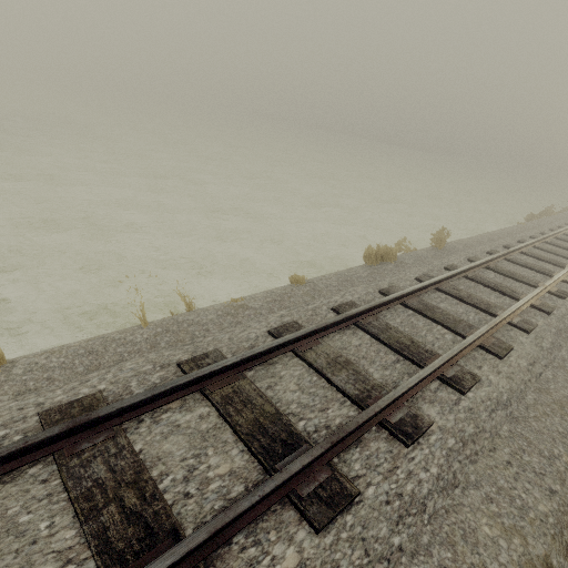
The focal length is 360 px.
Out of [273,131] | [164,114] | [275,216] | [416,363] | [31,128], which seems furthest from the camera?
[273,131]

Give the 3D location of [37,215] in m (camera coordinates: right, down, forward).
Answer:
(-7.38, -2.04, 11.31)

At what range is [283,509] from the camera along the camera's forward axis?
3003mm

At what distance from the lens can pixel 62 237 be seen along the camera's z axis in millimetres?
10250

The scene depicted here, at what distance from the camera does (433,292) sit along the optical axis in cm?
746

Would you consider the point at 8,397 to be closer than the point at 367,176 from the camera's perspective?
Yes

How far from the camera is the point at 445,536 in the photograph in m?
3.06

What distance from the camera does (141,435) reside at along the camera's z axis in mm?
3513

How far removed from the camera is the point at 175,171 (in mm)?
19648

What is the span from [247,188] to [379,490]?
17759 mm

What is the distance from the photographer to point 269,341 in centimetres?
515

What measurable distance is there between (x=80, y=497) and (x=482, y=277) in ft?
28.7

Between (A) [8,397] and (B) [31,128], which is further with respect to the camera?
(B) [31,128]

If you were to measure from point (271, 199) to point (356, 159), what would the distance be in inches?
931

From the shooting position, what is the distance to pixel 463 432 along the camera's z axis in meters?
4.04

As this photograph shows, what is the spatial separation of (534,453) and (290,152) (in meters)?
33.1

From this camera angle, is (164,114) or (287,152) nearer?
(287,152)

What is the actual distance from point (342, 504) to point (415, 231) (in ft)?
50.1

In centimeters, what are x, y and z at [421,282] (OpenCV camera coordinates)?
(310, -4, 781)

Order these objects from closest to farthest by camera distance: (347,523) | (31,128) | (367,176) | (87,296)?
1. (347,523)
2. (87,296)
3. (31,128)
4. (367,176)

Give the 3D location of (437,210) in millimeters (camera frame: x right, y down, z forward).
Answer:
(9558, -4557, 21555)
